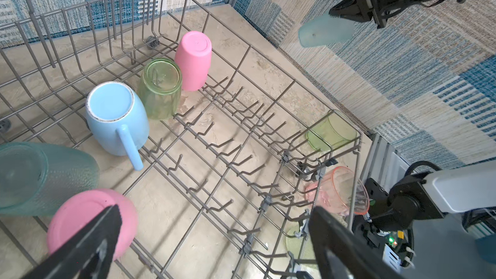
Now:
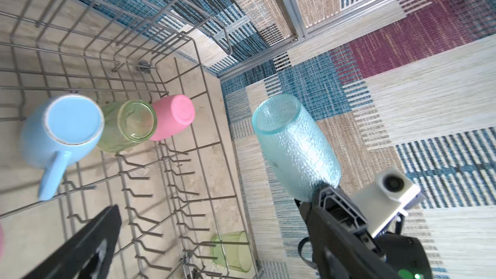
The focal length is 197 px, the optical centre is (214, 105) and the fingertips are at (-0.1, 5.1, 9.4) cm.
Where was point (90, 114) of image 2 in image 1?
[119, 91]
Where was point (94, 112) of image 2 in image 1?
[121, 88]
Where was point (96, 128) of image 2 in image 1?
[130, 98]
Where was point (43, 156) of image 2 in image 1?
[112, 139]
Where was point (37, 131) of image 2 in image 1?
[94, 125]
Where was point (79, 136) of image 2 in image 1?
[121, 110]
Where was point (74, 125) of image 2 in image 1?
[113, 104]
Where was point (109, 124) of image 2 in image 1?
[147, 95]
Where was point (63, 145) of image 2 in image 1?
[115, 122]
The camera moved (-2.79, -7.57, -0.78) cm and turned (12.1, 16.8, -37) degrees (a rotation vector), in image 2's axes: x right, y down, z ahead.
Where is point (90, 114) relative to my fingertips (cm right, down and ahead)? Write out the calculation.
Match in image 1: (119, 91)
Lens distortion: small
Corrected for the turn = (119, 91) rotated by (-12.1, -16.8, 37) degrees = (63, 47)
Shift in y = 47 - 114 = -67 px
Pixels from centre = 47 - 105 = -58 px
Depth = (focal length * move down - pixels from centre * move ahead) / shift = (197 * (-7.57) - (-58) * (-0.78)) / (-67) = (-1491.29 - 45.24) / (-67) = -1536.53 / (-67) = 22.9 cm
Right of the camera = (x - centre x) * depth / focal length = (90 - 214) * 22.9 / 197 = -14.4 cm
Down from the camera = (y - centre y) * depth / focal length = (114 - 105) * 22.9 / 197 = 1.0 cm
Offset = (right, down, depth) - fingertips = (-14.4, 1.0, 22.9) - (-0.1, 5.1, 9.4) = (-14.3, -4.1, 13.5) cm
Is that point where the fingertips would close? no
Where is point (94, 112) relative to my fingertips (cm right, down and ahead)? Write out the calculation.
Match in image 1: (121, 88)
Lens distortion: small
Corrected for the turn = (121, 88) rotated by (-12.1, -16.8, 37) degrees = (68, 47)
Shift in y = 47 - 112 = -65 px
Pixels from centre = 47 - 105 = -58 px
Depth = (focal length * move down - pixels from centre * move ahead) / shift = (197 * (-7.57) - (-58) * (-0.78)) / (-65) = (-1491.29 - 45.24) / (-65) = -1536.53 / (-65) = 23.6 cm
Right of the camera = (x - centre x) * depth / focal length = (94 - 214) * 23.6 / 197 = -14.4 cm
Down from the camera = (y - centre y) * depth / focal length = (112 - 105) * 23.6 / 197 = 0.8 cm
Offset = (right, down, depth) - fingertips = (-14.4, 0.8, 23.6) - (-0.1, 5.1, 9.4) = (-14.3, -4.3, 14.2) cm
Is that point where the fingertips would close? no
